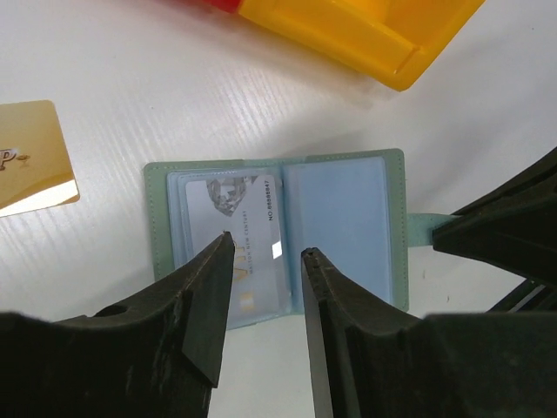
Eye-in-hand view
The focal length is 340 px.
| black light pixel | Black light not found. |
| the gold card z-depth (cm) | 17.1 |
